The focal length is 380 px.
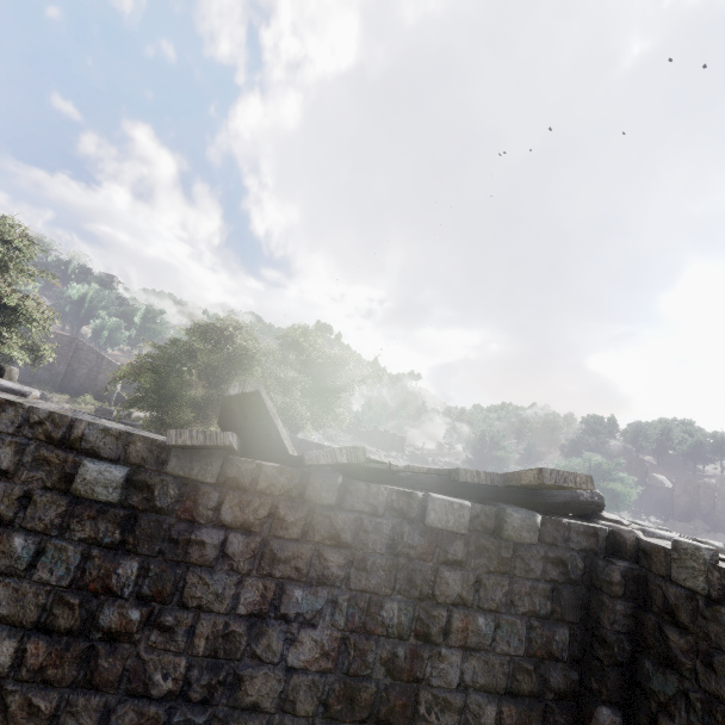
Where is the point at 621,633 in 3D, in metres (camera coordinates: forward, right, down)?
(4.46, 2.99, 3.14)

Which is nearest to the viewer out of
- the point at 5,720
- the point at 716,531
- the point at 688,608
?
the point at 5,720

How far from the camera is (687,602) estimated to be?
4069 mm

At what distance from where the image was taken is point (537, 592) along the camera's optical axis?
15.4 feet

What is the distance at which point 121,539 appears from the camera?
154 inches

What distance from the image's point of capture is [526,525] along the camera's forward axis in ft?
15.4

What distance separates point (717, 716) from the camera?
357 centimetres

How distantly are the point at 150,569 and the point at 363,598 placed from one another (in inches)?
90.2

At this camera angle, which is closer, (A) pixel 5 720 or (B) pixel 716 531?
(A) pixel 5 720

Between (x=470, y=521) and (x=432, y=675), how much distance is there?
1.69 m

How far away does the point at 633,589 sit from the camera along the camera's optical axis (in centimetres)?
459

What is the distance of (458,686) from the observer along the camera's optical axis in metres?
4.30

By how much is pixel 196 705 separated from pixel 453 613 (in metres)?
2.85

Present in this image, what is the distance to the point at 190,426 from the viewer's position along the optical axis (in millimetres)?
13938

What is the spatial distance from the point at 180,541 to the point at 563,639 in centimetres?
462

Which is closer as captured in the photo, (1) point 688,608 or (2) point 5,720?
(2) point 5,720

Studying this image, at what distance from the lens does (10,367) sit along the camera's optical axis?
21.4 feet

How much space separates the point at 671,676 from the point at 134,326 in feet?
289

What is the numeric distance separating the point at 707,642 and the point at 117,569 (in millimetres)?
5921

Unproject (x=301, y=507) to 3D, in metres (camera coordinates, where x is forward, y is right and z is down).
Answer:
(4.33, -0.71, 1.66)

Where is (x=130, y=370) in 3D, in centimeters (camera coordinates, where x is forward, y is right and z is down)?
(1593, -982, 38)

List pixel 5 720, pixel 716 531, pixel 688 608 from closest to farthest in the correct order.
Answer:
pixel 5 720, pixel 688 608, pixel 716 531
